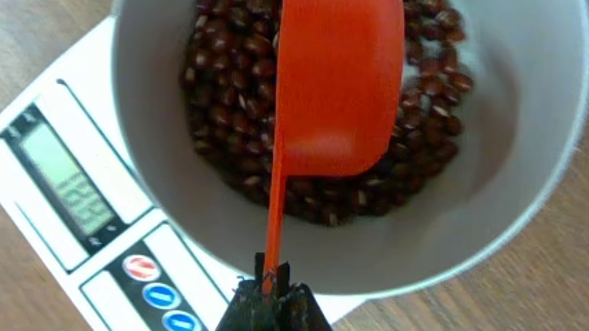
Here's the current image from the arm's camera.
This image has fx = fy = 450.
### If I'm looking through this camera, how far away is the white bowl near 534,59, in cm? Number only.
12.4

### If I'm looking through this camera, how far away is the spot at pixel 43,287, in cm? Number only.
21.2

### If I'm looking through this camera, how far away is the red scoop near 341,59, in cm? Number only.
10.5

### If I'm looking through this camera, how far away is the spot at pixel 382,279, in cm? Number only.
11.9

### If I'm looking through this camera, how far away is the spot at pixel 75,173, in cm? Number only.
18.6

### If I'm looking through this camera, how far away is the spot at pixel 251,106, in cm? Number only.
13.8

